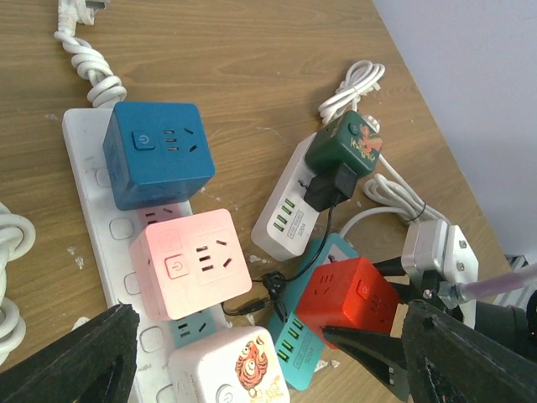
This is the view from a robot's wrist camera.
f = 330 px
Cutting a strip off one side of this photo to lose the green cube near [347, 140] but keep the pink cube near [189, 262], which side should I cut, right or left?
right
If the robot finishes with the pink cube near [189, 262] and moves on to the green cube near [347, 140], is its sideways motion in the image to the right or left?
right
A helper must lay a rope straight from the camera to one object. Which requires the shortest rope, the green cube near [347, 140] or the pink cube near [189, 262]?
the pink cube
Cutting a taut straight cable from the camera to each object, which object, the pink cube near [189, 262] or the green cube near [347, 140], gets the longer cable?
the green cube
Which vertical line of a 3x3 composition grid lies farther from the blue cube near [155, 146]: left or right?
right
